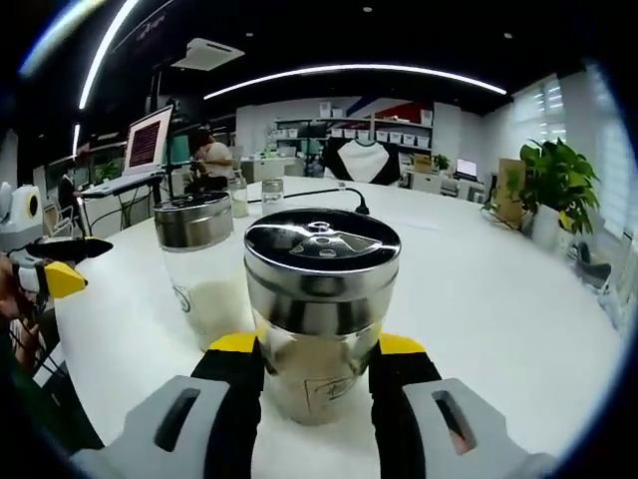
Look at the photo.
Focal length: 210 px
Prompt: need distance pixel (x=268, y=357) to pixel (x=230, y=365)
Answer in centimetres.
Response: ~1.7 cm

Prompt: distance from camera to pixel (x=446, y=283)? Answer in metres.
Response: ~0.241 m

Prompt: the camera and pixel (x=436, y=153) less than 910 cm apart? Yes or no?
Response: yes

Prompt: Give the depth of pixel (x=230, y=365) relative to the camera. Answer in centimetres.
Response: ~6.8 cm

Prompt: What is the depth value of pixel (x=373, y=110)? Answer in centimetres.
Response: ~422.6 cm

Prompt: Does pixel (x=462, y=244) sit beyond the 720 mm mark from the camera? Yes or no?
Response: no

